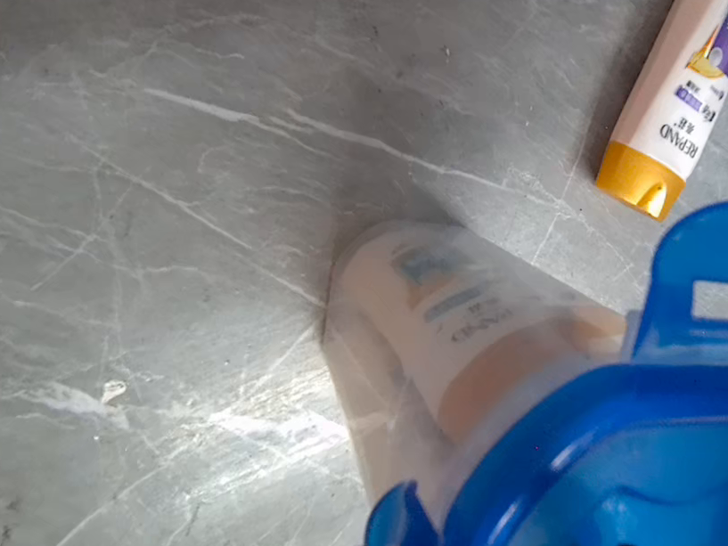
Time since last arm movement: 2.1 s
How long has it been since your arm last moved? 2.1 seconds
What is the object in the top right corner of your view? A white tube with a gold cap
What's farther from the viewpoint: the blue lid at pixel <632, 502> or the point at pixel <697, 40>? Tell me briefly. The farther one is the point at pixel <697, 40>.
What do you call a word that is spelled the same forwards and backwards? A word that reads the same in both directions is called a palindrome.
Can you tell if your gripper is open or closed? No, the gripper isn't visible
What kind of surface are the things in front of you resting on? A grey marble-patterned surface
